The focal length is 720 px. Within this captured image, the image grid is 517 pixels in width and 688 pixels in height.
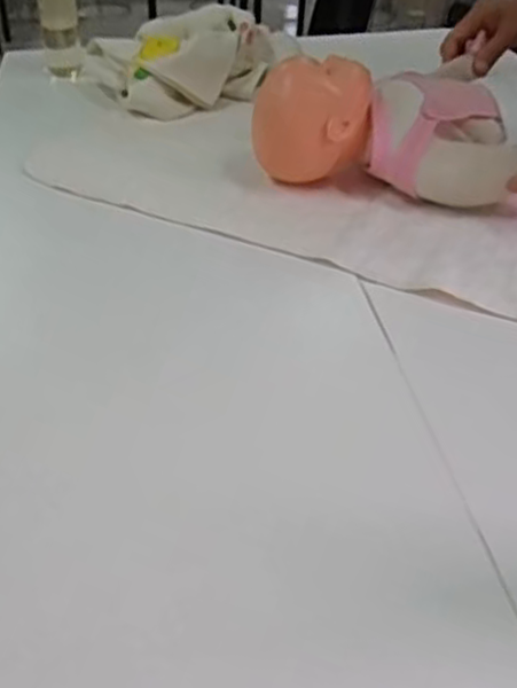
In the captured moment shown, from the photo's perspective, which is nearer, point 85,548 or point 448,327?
point 85,548

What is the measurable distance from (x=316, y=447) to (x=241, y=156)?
18.48 inches

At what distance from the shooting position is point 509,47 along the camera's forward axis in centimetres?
96.4

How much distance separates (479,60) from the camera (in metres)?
0.93

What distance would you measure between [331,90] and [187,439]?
41.4cm

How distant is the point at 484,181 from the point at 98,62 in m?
0.57

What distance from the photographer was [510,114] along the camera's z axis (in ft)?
2.63

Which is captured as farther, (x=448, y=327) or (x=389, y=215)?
(x=389, y=215)

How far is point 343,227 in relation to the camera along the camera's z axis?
75.2 centimetres

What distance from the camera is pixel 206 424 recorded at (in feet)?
1.80

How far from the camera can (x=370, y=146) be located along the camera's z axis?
2.660ft

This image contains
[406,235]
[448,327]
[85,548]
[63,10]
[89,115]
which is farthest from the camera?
[63,10]

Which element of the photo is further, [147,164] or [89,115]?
[89,115]

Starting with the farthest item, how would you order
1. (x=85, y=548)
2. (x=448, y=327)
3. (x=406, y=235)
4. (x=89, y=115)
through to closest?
(x=89, y=115) → (x=406, y=235) → (x=448, y=327) → (x=85, y=548)

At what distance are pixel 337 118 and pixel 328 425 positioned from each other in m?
0.37

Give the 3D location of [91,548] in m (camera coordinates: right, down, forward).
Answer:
(-0.120, 0.146, 0.493)

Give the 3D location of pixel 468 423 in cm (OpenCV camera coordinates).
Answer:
(15.7, 6.2, 56.0)

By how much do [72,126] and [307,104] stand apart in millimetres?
333

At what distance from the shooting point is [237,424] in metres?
0.55

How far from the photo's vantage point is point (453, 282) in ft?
2.21

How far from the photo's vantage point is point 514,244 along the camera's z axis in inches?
28.63

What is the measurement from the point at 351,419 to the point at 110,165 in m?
0.47

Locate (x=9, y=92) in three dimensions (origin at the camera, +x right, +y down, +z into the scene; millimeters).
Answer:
(-356, -354, 1052)
